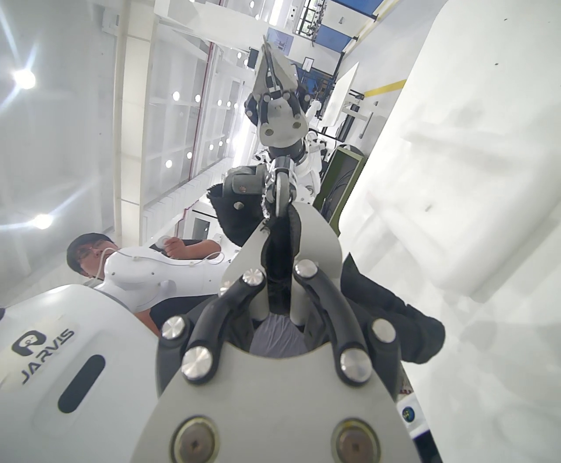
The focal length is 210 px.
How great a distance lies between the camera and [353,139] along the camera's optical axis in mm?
2827

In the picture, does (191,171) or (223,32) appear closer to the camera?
(223,32)

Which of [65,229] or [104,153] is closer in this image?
[65,229]

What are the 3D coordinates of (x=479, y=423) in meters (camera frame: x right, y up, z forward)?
(0.188, -0.187, 0.169)

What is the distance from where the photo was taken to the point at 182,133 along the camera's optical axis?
5.812 meters

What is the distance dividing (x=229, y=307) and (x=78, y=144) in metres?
5.162

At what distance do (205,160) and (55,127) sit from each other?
4.069 meters

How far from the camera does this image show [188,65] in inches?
202.39

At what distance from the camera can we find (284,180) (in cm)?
12.2

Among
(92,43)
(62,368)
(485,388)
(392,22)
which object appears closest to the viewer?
(485,388)

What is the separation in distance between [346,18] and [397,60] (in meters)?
2.727

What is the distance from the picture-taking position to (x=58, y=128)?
10.250 ft

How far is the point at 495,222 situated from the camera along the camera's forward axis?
0.182 m

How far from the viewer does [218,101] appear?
6356 millimetres

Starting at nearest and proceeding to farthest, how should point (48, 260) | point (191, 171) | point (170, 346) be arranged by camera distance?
1. point (170, 346)
2. point (48, 260)
3. point (191, 171)

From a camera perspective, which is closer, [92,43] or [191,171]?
[92,43]

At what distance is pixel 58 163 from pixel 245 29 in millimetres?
4510

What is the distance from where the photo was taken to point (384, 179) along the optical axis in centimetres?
45.4

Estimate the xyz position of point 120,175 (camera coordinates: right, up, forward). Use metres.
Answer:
(-3.452, 1.047, 4.455)

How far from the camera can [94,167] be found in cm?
394.4

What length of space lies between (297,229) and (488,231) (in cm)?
20.3

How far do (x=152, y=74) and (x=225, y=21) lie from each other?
1924 mm

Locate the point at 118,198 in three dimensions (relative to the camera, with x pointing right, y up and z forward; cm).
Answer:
(-360.3, 56.5, 459.4)
